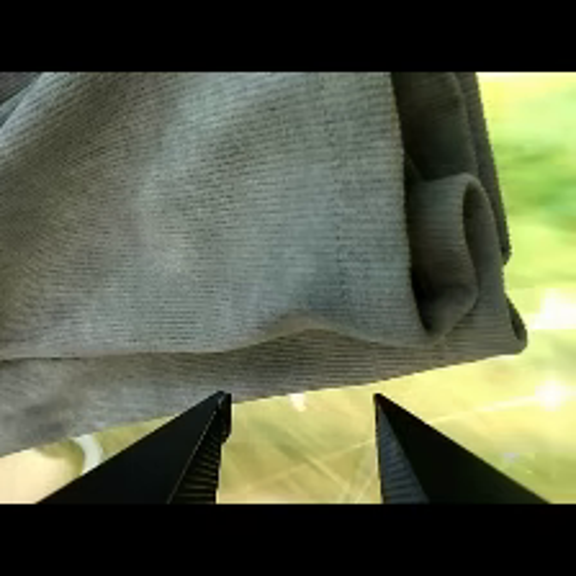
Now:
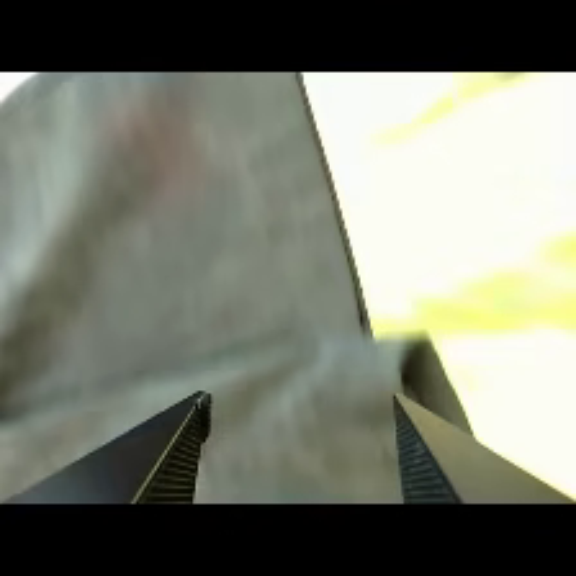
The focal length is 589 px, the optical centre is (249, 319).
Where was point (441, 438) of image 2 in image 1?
on the gripper
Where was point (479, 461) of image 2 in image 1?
on the gripper
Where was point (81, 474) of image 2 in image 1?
on the gripper
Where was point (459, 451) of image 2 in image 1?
on the gripper
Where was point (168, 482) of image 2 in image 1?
on the gripper
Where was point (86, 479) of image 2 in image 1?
on the gripper
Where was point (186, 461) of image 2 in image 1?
on the gripper
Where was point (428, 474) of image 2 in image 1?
on the gripper
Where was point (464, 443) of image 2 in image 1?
on the gripper
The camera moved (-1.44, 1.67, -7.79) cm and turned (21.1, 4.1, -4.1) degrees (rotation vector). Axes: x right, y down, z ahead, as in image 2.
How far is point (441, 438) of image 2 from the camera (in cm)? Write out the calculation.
Same point in image 1: it moves with the camera, so can't triangulate
Depth by eye: about 13.3 cm
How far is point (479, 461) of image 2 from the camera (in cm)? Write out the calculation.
Same point in image 1: it moves with the camera, so can't triangulate
Depth by eye: about 12.0 cm
